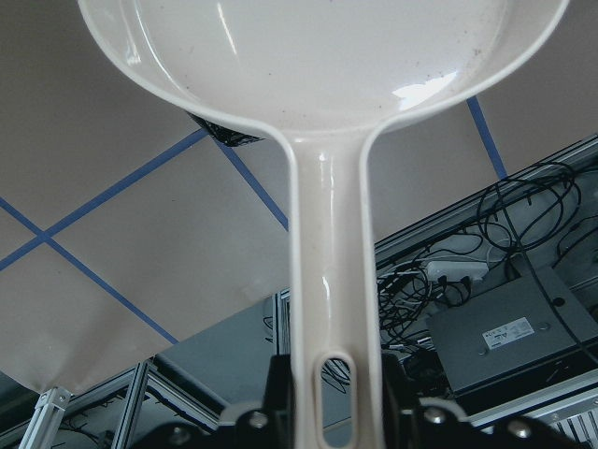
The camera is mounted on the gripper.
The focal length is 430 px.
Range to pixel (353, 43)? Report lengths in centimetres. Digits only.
22.9
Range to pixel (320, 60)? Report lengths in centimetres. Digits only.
23.0
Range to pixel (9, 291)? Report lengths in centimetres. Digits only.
54.3
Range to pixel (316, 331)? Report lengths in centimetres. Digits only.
14.9
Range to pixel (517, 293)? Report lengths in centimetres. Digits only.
133.4
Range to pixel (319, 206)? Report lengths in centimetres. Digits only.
15.8
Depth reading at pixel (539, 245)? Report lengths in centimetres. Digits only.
134.3
